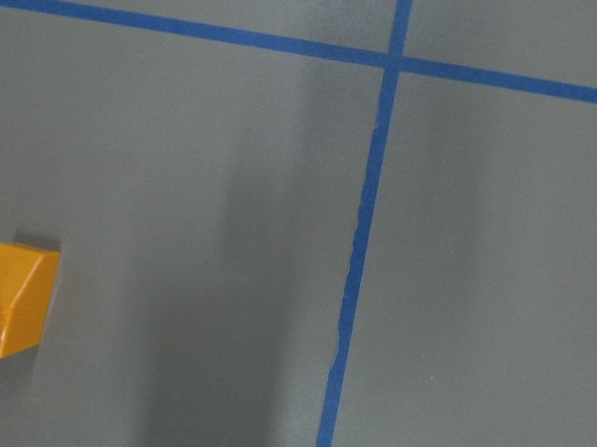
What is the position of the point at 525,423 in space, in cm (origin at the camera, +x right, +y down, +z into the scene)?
(14.7, 13.1, 28.0)

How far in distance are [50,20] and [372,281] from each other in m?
0.28

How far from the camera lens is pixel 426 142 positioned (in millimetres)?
284

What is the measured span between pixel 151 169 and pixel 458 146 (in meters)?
0.20

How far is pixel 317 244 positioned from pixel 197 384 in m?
0.12

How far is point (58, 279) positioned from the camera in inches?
11.40

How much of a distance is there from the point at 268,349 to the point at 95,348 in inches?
4.55

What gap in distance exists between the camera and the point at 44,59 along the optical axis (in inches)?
11.50

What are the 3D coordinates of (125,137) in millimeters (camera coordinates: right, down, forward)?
(-117, -57, 290)

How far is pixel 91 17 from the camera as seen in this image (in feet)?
0.96

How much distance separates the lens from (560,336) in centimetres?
28.0

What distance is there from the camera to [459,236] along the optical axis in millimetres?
283

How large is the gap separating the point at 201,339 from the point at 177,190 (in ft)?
0.33

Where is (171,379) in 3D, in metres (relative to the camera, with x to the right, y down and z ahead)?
(-0.085, 0.105, 0.286)

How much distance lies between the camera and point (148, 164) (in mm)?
289

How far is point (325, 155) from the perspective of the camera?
11.26 inches

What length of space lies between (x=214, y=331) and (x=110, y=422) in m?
0.09

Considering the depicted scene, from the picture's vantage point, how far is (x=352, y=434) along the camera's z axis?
283 millimetres
